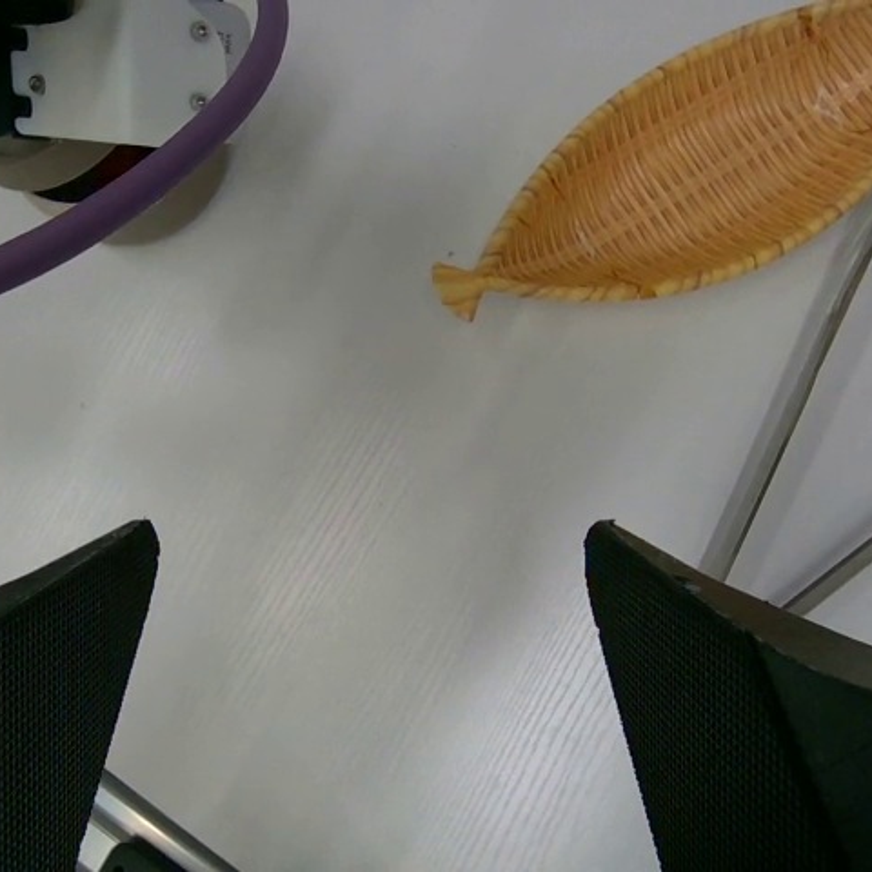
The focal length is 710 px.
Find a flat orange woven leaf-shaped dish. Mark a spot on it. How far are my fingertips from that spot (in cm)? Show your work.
Where the fingertips would meet: at (365, 539), depth: about 14.9 cm
Flat orange woven leaf-shaped dish: at (711, 164), depth: about 34.4 cm
Ahead = object depth - fingertip depth = 34.4 - 14.9 = 19.5 cm
Right of the fingertips: about 16.4 cm
Down from the fingertips: about -15.6 cm
Distance = sqrt(ahead^2 + right^2 + down^2) = sqrt(19.5^2 + 16.4^2 + (-15.6)^2) = 29.9 cm
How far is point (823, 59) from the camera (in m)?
0.325
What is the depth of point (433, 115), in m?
0.381
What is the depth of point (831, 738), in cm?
7.0
